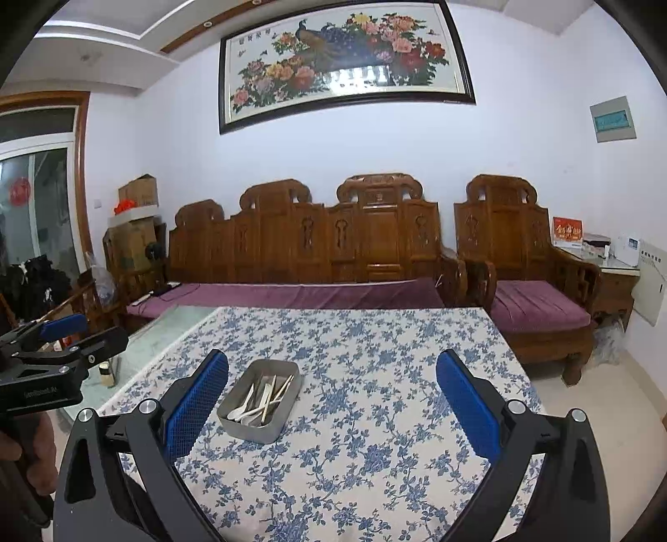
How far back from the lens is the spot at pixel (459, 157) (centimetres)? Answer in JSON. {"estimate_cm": 130.4}
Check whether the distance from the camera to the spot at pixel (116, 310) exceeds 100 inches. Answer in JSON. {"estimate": false}
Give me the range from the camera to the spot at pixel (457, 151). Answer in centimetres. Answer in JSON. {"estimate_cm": 129.6}
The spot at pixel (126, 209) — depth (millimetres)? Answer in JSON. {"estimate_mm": 1593}
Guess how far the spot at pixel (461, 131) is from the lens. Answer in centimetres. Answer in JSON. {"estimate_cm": 124.6}
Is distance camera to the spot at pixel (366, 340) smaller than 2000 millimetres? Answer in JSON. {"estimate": true}
